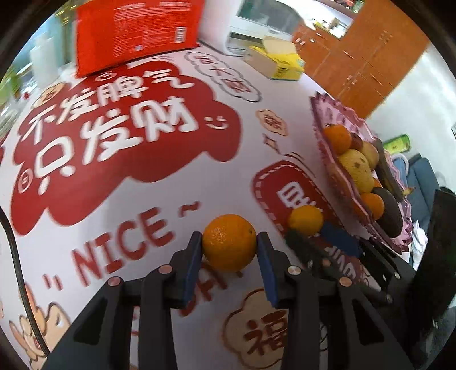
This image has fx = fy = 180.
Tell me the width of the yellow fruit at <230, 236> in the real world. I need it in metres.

Roughly 0.036 m.

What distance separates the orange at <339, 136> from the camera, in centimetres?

Depth: 17.7 cm.

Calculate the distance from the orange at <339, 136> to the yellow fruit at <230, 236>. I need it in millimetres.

The distance is about 183 mm.

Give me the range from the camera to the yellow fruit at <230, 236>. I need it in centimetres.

I'd say 10.7 cm.

